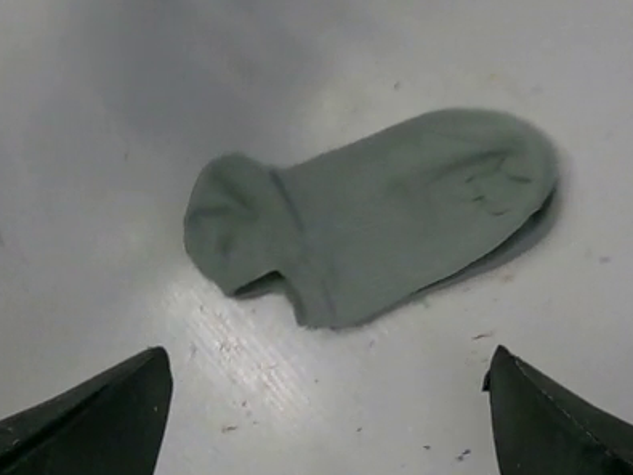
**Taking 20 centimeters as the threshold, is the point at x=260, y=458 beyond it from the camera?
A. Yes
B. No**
A. Yes

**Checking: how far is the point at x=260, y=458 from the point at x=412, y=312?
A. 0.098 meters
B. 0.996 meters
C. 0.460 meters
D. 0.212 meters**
A. 0.098 meters

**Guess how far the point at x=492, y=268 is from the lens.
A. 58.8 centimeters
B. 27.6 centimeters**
B. 27.6 centimeters

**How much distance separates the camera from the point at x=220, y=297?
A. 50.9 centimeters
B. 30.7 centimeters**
B. 30.7 centimeters

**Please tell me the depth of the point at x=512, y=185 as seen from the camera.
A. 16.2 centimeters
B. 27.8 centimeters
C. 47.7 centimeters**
B. 27.8 centimeters

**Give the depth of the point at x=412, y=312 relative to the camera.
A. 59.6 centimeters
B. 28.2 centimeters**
B. 28.2 centimeters

